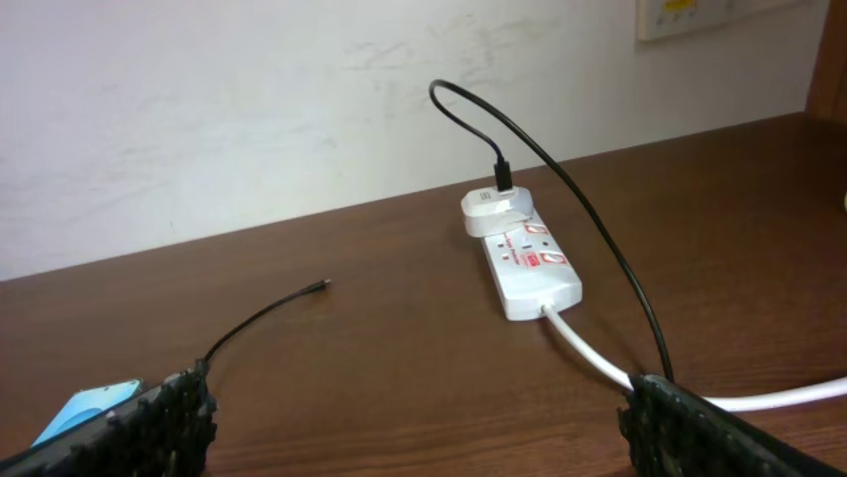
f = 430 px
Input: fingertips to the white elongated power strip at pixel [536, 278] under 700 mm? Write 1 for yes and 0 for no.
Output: 1
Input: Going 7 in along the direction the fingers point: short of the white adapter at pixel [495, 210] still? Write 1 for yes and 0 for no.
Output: 1
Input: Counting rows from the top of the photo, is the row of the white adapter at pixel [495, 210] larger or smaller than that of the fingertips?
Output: smaller
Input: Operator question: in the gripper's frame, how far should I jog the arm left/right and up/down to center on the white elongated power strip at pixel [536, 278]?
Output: right by 95 mm; down by 107 mm
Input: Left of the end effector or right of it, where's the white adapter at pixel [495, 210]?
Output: right
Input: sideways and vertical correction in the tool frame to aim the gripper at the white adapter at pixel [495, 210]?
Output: right by 71 mm; down by 78 mm
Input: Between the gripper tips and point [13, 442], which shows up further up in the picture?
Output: the gripper tips
